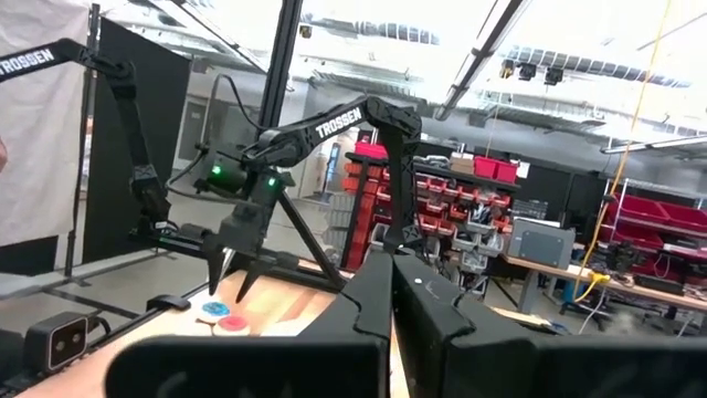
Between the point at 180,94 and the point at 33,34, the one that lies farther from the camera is the point at 180,94.
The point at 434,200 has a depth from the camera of 2.19 m.
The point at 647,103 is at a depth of 3.92 m.
